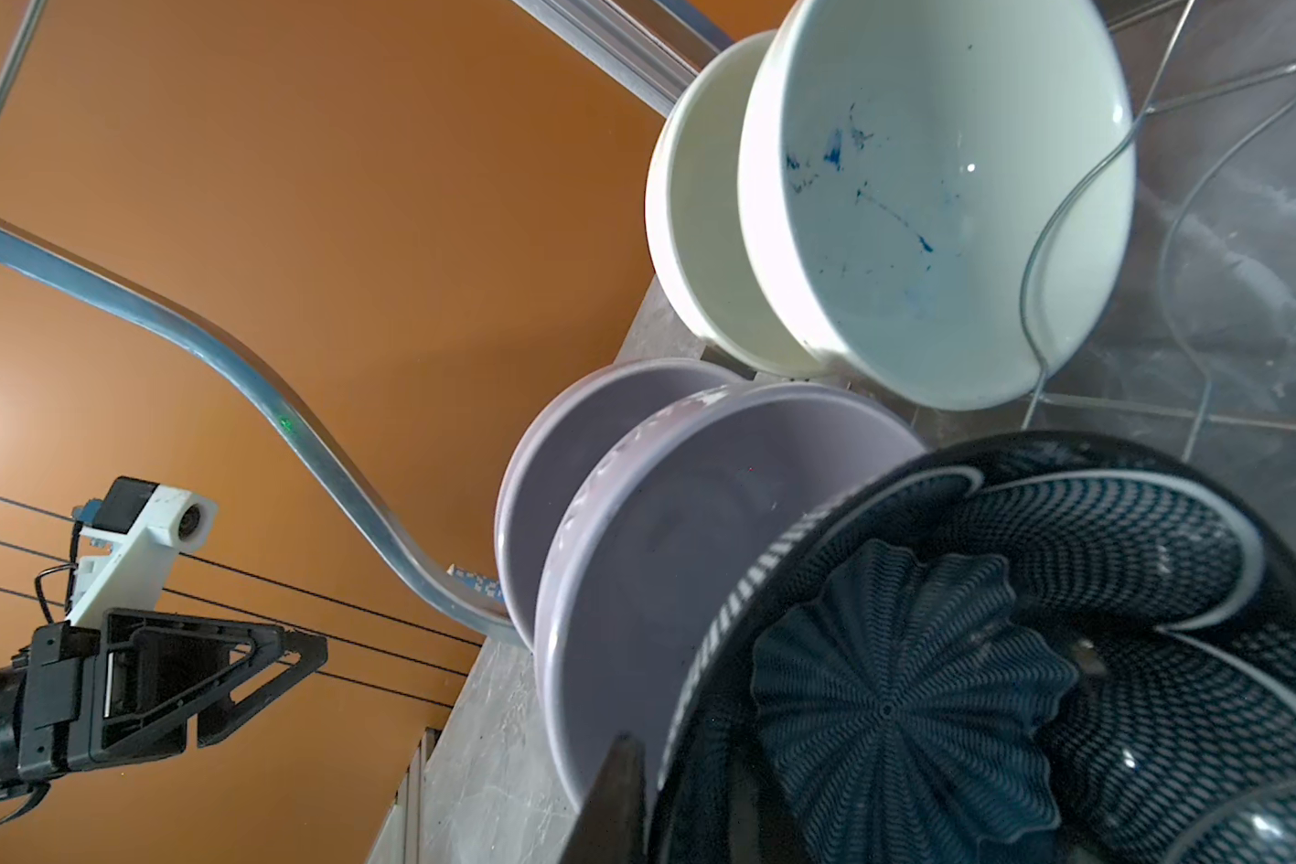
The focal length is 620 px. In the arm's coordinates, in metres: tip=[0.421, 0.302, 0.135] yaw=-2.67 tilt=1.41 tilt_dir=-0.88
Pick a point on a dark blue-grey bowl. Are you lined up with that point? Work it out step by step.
Dark blue-grey bowl: pixel (902, 717)
Spot straight below the gripper: (968, 854)
Error right in the image ≈ 0.005 m (measured parallel to the ground, though from here the point appears left of the landing spot)
Error up in the image ≈ 0.019 m
Image right, in the arm's axes = (cos(yaw), sin(yaw)) = (cos(-2.67), sin(-2.67)) = (-0.891, -0.454)
Image up, in the arm's axes = (-sin(yaw), cos(yaw)) = (0.454, -0.891)
Move = error right × image right + error up × image up = 0.005 × (-0.891, -0.454) + 0.019 × (0.454, -0.891) = (0.004, -0.019) m
New position = tip + move = (0.421, 0.302) + (0.004, -0.019) = (0.425, 0.283) m
Distance to move = √(0.004² + (-0.019)²) = 0.019 m
Lined up (within 0.02 m)? 0.019 < 0.02, so yes
